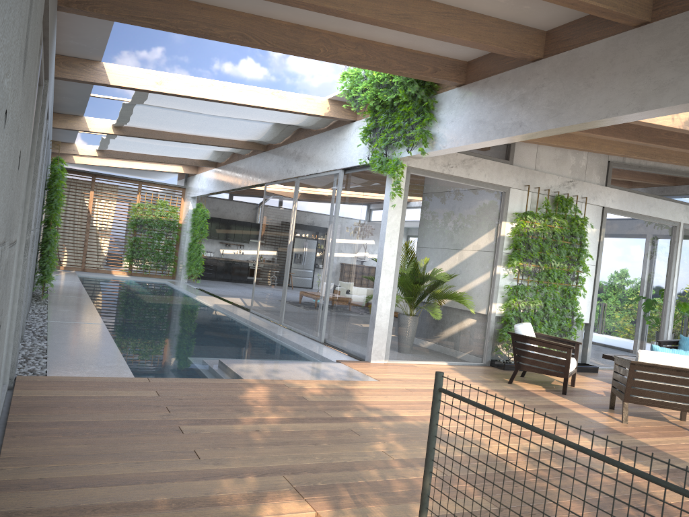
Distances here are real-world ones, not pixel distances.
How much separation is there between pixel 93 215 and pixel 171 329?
1155 cm

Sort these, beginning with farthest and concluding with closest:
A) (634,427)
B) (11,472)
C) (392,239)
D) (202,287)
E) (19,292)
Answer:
1. (202,287)
2. (392,239)
3. (634,427)
4. (19,292)
5. (11,472)

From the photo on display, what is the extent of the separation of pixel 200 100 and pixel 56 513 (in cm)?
702

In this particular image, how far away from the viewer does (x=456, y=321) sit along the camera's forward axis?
8531 millimetres

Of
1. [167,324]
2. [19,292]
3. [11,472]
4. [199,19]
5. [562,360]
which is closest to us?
[11,472]

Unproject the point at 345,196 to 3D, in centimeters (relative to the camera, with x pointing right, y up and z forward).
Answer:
(2, 96, 929)

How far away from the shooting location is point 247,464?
3.66 m

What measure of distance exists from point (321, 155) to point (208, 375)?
15.8ft

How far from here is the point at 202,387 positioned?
546cm

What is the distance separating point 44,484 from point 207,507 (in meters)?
0.85

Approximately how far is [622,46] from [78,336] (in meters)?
6.65

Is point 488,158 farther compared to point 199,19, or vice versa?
point 488,158

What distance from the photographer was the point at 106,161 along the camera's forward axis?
57.6 feet

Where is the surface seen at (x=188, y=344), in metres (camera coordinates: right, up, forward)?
(-2.13, -1.17, 8.16)

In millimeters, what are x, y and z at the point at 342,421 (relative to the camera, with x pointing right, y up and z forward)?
(-19, -1329, 4861)

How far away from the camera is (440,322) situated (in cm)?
841

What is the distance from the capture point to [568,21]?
537 cm

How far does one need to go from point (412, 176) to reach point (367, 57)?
2.27 meters

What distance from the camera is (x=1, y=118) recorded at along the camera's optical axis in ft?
4.34

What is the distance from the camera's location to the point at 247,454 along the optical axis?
3825 millimetres

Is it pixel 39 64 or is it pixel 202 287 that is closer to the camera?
pixel 39 64

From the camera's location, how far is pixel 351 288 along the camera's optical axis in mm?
8777

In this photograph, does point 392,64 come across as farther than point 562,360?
No
